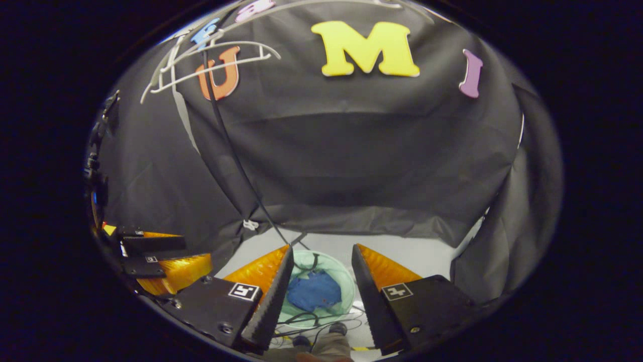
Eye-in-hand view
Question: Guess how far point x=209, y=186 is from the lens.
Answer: 81.9 centimeters.

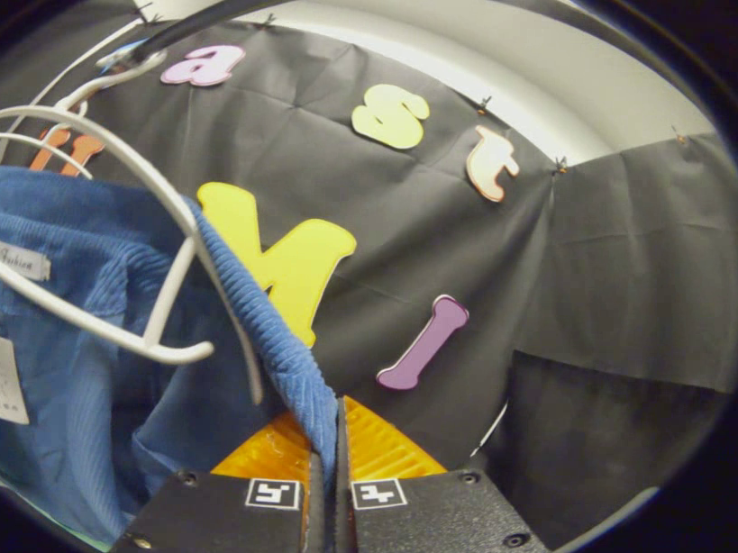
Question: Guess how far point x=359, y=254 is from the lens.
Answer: 59.9 centimeters.

